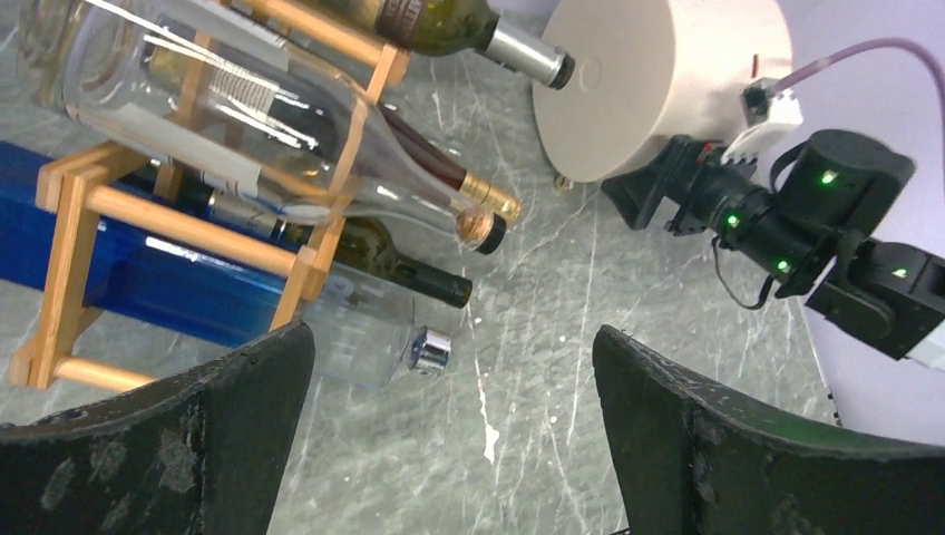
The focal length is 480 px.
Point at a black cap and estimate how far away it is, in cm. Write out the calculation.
Pixel: (497, 234)
Edges: (483, 255), (502, 218)
Span in the image = √((502 − 483)² + (255 − 218)²) = 42 px
Actual span ≈ 2.7 cm
Depth = focal length × actual span ÷ span in the image = 480 × 2.7 ÷ 42 = 30.9 cm
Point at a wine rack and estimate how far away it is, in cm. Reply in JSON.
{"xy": [77, 194], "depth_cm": 21.7}
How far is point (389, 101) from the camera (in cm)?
57.3
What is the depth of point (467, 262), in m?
0.557
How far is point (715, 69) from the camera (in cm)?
45.1
